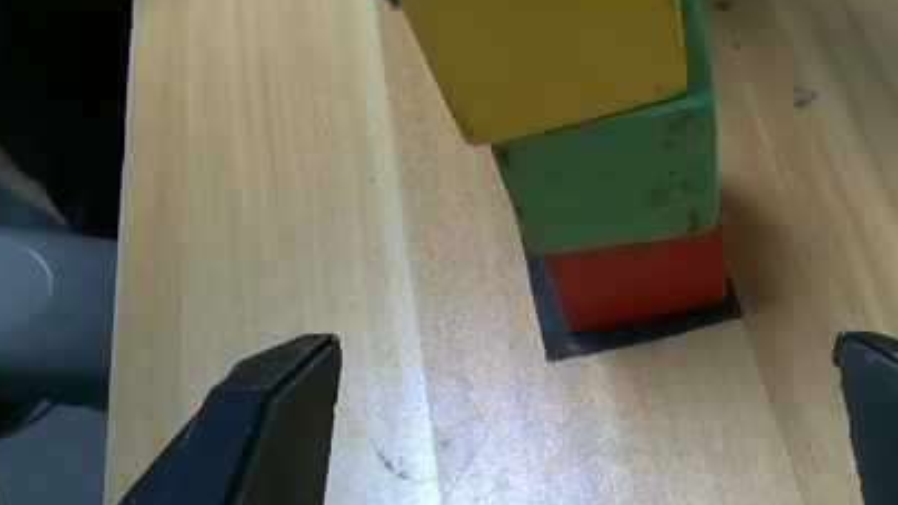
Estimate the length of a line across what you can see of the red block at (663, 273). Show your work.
Physical span: about 3.9 cm
Endpoints: (558, 296), (725, 260)
Apparent span = sqrt((725 - 558)^2 + (296 - 260)^2) = 171 px
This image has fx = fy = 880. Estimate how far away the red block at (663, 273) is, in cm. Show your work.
Depth = focal length * physical span / apparent span = 880 * 3.9 / 171 = 20.1 cm
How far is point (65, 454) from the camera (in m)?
1.08
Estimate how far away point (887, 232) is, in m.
0.21
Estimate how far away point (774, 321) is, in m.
0.21
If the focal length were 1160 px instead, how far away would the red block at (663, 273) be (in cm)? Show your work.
Depth = focal length * physical span / apparent span = 1160 * 3.9 / 171 = 26.5 cm
